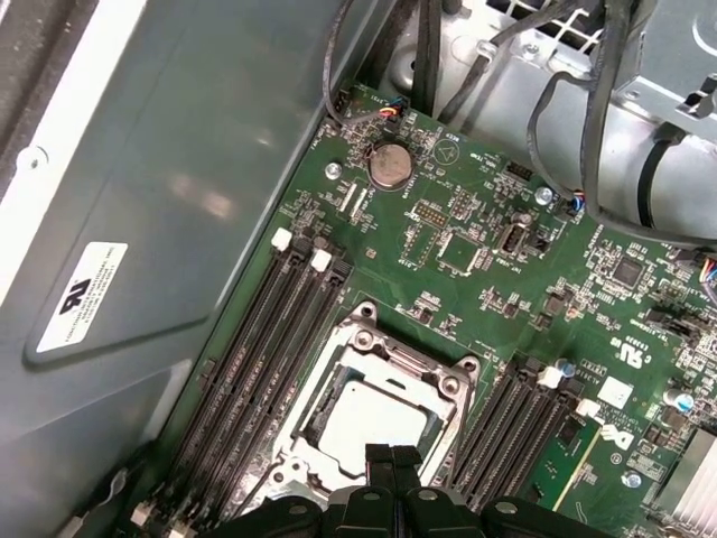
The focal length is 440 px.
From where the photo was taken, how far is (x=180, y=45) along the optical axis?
0.320 ft

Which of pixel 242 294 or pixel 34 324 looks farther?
pixel 242 294

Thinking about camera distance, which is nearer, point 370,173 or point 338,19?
point 338,19

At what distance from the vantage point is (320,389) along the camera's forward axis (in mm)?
216

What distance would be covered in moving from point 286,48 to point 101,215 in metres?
0.086

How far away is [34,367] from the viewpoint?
0.349 ft

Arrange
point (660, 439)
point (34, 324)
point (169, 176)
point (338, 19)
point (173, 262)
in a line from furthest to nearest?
point (660, 439), point (338, 19), point (173, 262), point (169, 176), point (34, 324)

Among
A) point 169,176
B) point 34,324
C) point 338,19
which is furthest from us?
point 338,19

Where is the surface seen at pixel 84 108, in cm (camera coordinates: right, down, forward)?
(-4.4, -2.7, 7.0)

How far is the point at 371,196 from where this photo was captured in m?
0.215

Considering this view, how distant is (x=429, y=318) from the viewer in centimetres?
21.3

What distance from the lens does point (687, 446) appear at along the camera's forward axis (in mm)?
207

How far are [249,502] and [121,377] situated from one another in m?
0.104

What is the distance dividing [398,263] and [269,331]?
71 millimetres

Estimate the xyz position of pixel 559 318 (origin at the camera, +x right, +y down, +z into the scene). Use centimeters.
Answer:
(9.6, 2.1, 21.0)

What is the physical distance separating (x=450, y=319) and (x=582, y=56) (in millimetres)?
143

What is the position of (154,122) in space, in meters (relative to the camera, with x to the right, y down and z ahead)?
(-0.048, -0.035, 0.102)

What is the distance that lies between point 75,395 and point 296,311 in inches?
3.97

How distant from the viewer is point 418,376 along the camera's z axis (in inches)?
8.21

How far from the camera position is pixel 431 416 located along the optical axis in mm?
210

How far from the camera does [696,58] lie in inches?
4.95

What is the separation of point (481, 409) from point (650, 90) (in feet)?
0.488

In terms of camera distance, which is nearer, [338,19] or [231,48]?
[231,48]
